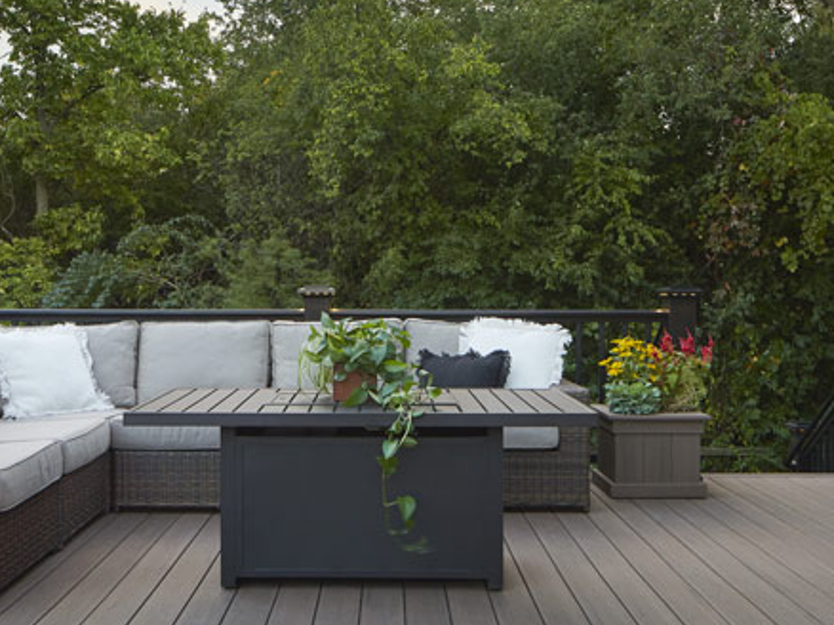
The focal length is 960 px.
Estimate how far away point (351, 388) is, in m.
3.22
